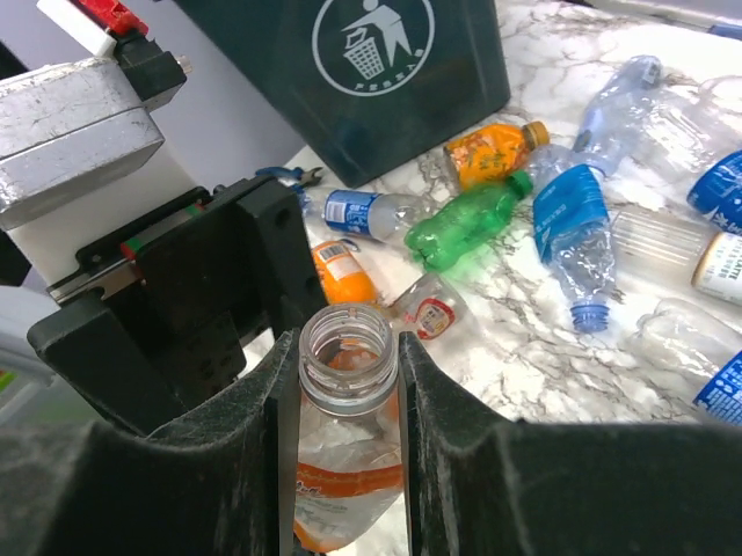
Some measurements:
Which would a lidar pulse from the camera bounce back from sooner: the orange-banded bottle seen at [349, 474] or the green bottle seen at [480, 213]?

the orange-banded bottle

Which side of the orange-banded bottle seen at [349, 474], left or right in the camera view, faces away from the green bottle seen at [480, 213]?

left

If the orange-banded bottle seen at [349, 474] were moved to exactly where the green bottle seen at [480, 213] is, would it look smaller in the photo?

yes

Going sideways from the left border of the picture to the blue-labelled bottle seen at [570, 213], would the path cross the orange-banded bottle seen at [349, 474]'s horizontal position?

yes

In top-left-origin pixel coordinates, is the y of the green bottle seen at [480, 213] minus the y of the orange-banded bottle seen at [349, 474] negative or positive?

negative

